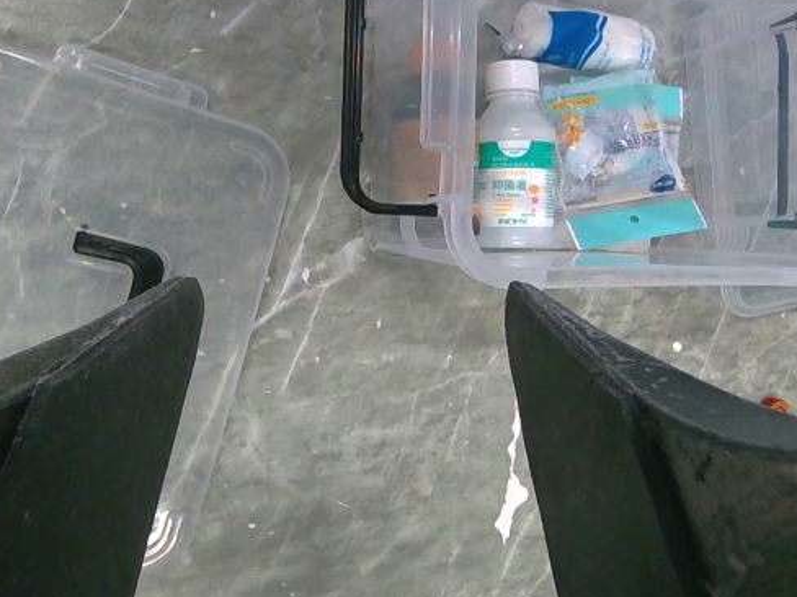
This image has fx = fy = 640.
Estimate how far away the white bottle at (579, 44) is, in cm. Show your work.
Real size ≈ 3.3 cm
Endpoints: (575, 69), (585, 9)
Size in the image = √((585 - 575)² + (69 - 9)²) = 61 px
Depth = focal length · real size / size in the image = 640 · 3.3 / 61 = 34.6 cm
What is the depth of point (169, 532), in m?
0.310
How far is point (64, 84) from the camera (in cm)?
29.6
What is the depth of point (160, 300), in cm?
13.2
